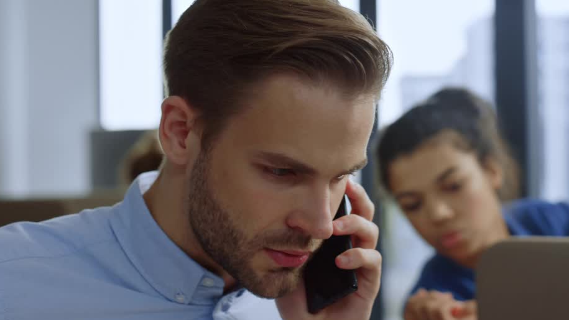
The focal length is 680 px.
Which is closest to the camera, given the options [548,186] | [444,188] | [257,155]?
[257,155]

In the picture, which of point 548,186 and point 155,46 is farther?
point 155,46

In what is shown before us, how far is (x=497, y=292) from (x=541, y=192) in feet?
9.19

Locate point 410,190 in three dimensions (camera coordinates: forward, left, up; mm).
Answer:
(2262, -421, -101)

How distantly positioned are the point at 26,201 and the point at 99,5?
474cm

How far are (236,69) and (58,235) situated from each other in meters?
0.38

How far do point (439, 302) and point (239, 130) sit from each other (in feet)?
3.23

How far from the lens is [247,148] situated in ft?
3.21

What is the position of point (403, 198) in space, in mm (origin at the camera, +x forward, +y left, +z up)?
(2292, -403, -130)

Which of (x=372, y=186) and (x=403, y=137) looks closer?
(x=403, y=137)

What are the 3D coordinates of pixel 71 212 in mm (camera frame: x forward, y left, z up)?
(2052, 636, -156)

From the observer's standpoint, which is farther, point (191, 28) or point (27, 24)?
point (27, 24)

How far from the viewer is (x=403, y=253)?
13.7ft

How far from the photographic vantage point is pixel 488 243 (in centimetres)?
229

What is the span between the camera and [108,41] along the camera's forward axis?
6.50 metres

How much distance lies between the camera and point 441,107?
2.40m

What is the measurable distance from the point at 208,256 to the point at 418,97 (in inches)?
63.4

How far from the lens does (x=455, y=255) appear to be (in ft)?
7.27

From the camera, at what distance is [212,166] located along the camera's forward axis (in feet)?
3.33

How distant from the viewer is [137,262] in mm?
1043

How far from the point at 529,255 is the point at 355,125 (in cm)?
33

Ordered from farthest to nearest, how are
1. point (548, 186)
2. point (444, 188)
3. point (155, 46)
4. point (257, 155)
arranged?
point (155, 46)
point (548, 186)
point (444, 188)
point (257, 155)

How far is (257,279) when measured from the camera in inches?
39.9
